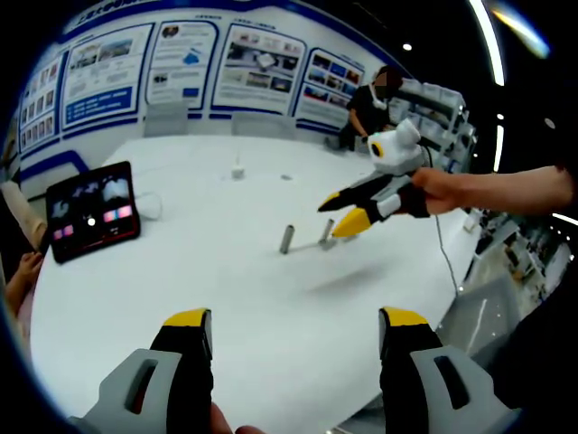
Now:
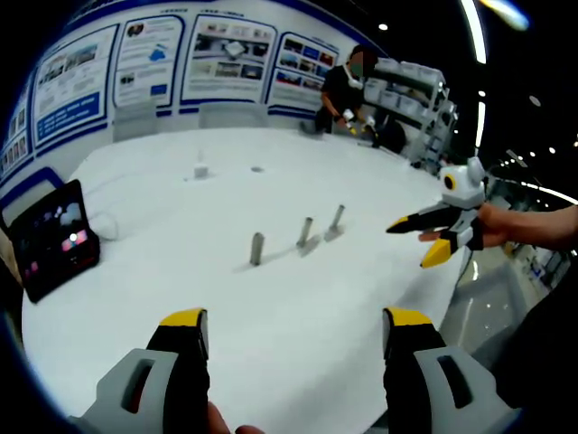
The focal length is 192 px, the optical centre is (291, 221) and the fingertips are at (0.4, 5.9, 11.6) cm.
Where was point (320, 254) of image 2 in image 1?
[341, 251]
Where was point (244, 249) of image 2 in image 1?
[274, 239]
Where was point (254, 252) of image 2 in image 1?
[284, 243]
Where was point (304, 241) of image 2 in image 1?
[325, 240]
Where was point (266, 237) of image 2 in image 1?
[295, 230]
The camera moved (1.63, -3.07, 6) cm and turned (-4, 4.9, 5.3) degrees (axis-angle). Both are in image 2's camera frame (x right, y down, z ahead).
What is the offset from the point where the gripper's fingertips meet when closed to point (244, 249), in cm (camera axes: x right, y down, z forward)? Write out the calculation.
In image 1: (274, 239)
Lens distortion: small
Corrected for the turn = (274, 239) rotated by (4, -4.9, -5.3) degrees = (259, 228)
Parallax in y = 228 − 249 = -21 px
Pixels from centre = 228 − 221 = 7 px
Depth = (focal length × move down − pixels from centre × move ahead) / parallax = (192 × (-3.07) − 7 × 6) / (-21) = (-589.44 − 42) / (-21) = -631.44 / (-21) = 30.1 cm
Right of the camera ≈ -7.7 cm
Down from the camera ≈ 4.4 cm
Offset = (right, down, depth) − fingertips = (-7.7, 4.4, 30.1) − (0.4, 5.9, 11.6) = (-8.1, -1.5, 18.5) cm
Would the fingertips close on that exact spot? no
